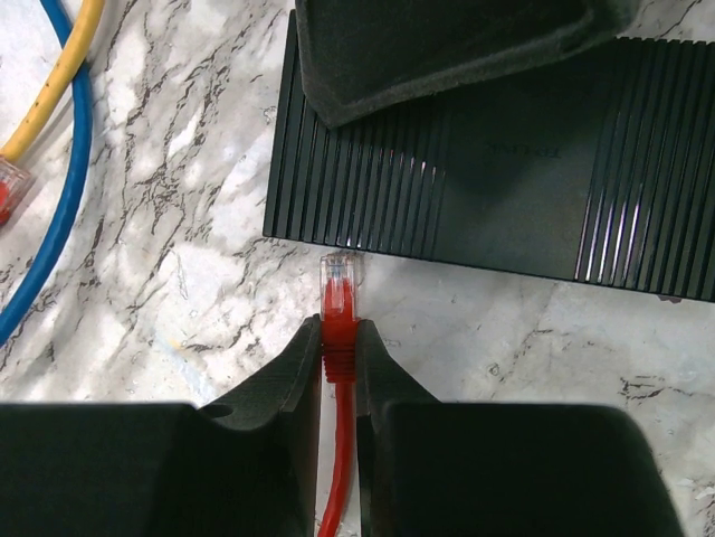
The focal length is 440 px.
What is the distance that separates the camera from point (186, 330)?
0.539ft

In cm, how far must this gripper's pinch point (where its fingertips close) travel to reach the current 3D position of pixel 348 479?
5.5

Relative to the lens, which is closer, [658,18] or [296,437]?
[296,437]

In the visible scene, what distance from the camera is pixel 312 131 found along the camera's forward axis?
126 mm

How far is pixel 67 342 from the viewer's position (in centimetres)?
17.2

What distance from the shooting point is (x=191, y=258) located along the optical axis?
16.2 cm

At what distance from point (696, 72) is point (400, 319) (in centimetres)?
10.7

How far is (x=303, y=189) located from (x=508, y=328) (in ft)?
0.267

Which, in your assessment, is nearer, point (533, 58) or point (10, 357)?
point (533, 58)

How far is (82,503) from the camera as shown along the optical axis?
0.096ft

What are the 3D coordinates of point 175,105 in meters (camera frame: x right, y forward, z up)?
(-0.068, 0.159, 0.061)

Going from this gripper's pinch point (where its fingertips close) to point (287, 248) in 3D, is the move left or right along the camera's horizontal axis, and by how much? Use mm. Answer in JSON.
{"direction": "left", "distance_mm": 19}

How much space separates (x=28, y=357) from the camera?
6.89 inches

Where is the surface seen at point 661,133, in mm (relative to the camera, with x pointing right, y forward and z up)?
(78, 112, 36)

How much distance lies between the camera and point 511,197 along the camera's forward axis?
120mm

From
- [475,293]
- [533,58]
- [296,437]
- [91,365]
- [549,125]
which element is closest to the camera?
[533,58]

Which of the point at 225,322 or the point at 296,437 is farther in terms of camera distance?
the point at 225,322

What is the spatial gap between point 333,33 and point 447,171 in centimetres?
4.8

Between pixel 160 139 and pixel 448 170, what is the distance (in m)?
0.108

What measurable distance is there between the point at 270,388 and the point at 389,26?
7.4cm

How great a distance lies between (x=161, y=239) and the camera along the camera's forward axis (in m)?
0.163

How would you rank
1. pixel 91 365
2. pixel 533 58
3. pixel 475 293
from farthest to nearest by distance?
pixel 91 365 > pixel 475 293 > pixel 533 58

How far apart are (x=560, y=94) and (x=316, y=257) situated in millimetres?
90

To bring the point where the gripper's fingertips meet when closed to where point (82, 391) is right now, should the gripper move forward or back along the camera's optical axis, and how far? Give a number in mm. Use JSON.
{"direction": "forward", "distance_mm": 23}

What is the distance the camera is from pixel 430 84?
84mm

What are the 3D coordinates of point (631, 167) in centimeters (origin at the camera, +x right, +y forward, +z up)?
(7.1, 11.4, 2.8)

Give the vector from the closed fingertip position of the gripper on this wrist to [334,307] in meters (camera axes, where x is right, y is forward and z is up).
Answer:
(-0.002, -0.004, 0.008)
